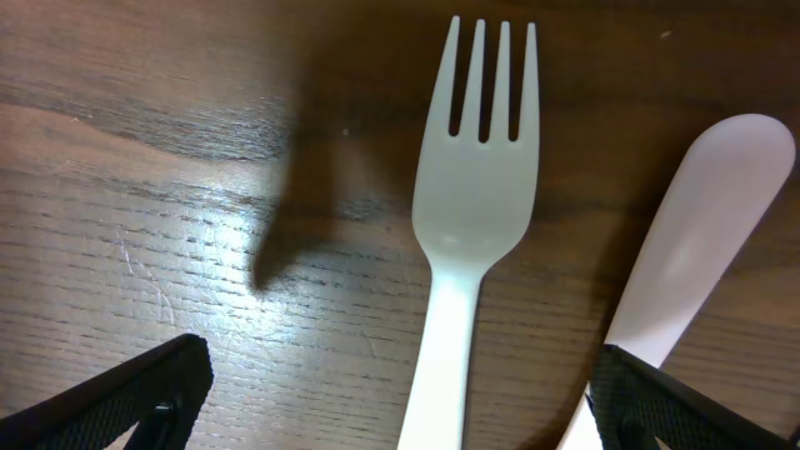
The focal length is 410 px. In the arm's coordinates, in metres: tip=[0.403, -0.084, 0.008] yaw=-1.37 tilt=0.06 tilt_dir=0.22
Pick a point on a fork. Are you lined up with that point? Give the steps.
Fork: pixel (476, 175)
Where the gripper would land: (396, 321)
Gap right in the image ≈ 0.016 m
Gap up in the image ≈ 0.046 m
Image right, in the arm's axes = (cos(yaw), sin(yaw)) = (cos(-1.37), sin(-1.37)) = (0.199, -0.980)
Image up, in the arm's axes = (-sin(yaw), cos(yaw)) = (0.980, 0.199)
Move = gap right × image right + gap up × image up = 0.016 × (0.199, -0.980) + 0.046 × (0.980, 0.199) = (0.048, -0.007) m
Goal = tip + move = (0.403, -0.084) + (0.048, -0.007) = (0.451, -0.091) m
Distance to move = √(0.048² + (-0.007)²) = 0.049 m
Lined up (within 0.02 m)? 0.049 ≥ 0.02, so no
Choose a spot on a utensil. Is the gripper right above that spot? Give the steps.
Utensil: pixel (734, 169)
Where the gripper would land: (396, 321)
Gap right in the image ≈ 0.072 m
Gap up in the image ≈ 0.048 m
Image right, in the arm's axes = (cos(yaw), sin(yaw)) = (cos(-1.37), sin(-1.37)) = (0.199, -0.980)
Image up, in the arm's axes = (-sin(yaw), cos(yaw)) = (0.980, 0.199)
Move = gap right × image right + gap up × image up = 0.072 × (0.199, -0.980) + 0.048 × (0.980, 0.199) = (0.061, -0.061) m
Goal = tip + move = (0.403, -0.084) + (0.061, -0.061) = (0.464, -0.145) m
Distance to move = √(0.061² + (-0.061)²) = 0.086 m
Lined up (within 0.02 m)? 0.086 ≥ 0.02, so no
